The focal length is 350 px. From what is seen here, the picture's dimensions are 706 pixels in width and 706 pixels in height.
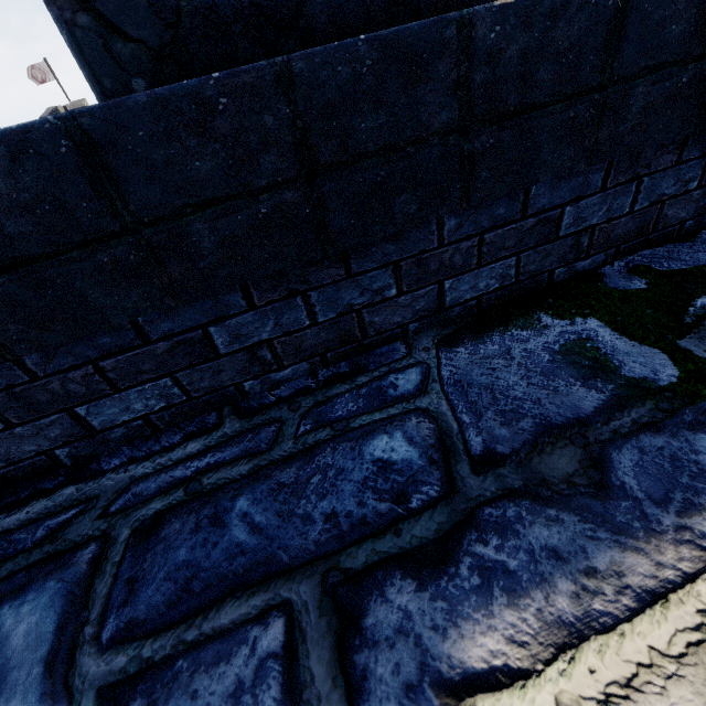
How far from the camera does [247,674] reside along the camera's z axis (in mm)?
802

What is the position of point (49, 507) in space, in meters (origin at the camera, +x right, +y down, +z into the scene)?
(-1.08, 0.55, 1.26)

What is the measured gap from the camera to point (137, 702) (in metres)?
0.80

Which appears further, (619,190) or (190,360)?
(619,190)

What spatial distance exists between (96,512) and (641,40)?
238 centimetres

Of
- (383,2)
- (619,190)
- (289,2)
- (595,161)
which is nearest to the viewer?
(289,2)

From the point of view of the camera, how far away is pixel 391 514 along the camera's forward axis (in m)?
1.01

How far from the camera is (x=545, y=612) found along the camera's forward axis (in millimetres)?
782

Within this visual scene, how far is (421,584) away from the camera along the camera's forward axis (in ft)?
2.85

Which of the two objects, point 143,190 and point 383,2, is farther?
point 383,2

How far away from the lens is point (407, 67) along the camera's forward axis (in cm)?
98

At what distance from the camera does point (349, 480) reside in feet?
3.65

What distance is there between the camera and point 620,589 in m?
0.79

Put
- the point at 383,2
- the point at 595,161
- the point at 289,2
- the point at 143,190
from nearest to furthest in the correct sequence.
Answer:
the point at 143,190 < the point at 289,2 < the point at 383,2 < the point at 595,161

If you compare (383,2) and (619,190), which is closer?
(383,2)

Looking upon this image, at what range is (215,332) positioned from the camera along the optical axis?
49.7 inches

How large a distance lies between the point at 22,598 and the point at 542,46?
88.0 inches

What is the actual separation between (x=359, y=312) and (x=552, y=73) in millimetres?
982

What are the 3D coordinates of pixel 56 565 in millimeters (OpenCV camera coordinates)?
(-914, 655, 1089)

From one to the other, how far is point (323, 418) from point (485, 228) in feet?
3.16

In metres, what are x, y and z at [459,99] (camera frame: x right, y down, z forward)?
(0.32, -0.76, 1.07)

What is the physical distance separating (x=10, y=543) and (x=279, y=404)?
0.98 meters

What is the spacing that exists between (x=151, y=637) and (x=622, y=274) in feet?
7.14
